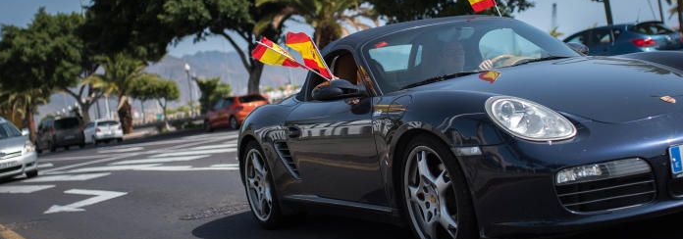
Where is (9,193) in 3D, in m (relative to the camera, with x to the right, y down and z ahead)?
(-5.90, 1.32, 15.00)

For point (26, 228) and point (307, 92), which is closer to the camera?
point (307, 92)

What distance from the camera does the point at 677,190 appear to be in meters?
3.58

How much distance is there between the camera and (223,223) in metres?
7.14

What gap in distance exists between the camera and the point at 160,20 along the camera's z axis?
35200 millimetres

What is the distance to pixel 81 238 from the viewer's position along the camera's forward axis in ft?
25.0

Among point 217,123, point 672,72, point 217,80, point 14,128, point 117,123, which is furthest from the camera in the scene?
point 217,80

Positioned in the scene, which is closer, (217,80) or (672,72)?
(672,72)

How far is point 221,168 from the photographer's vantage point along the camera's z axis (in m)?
12.5

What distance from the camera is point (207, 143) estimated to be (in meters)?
21.7

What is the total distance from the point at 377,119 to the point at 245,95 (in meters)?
29.1

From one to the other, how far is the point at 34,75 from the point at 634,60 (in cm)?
5625

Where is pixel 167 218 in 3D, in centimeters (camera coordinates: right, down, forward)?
(-166, 95, 804)

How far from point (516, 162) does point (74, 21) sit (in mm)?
59336

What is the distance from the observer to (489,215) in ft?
12.3

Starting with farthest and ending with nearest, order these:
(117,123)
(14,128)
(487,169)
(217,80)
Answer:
(217,80)
(117,123)
(14,128)
(487,169)

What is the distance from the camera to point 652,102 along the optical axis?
12.5 ft

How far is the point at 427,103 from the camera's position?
4.12 m

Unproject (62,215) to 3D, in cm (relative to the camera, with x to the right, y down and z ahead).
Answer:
(-330, 113, 997)

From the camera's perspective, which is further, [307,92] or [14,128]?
[14,128]

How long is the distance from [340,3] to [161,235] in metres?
29.4

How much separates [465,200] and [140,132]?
51721mm

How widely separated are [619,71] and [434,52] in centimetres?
113
